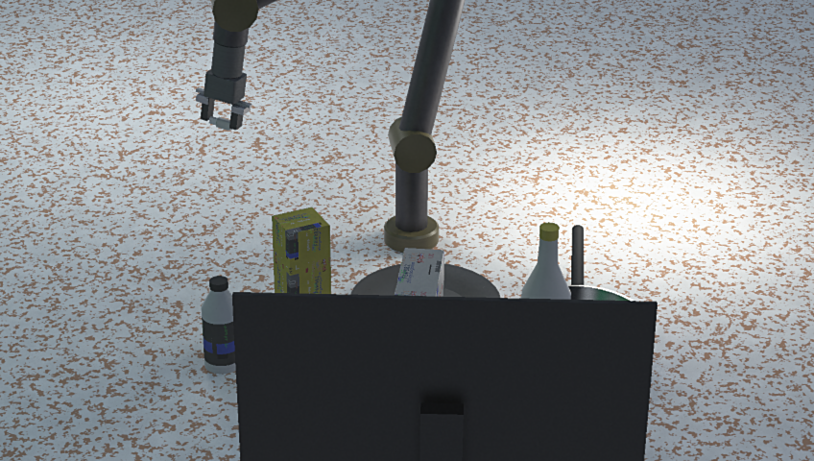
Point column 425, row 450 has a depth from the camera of 2.24 m.
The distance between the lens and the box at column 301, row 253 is 2.82 m.
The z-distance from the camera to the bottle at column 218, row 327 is 2.76 m.
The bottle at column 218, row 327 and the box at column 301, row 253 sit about 0.19 m from each other.
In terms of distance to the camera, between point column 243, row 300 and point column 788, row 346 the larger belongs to point column 788, row 346.
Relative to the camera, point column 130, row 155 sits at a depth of 3.51 m.
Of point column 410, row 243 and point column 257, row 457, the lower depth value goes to point column 257, row 457.
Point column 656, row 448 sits 2.63 m from the camera.
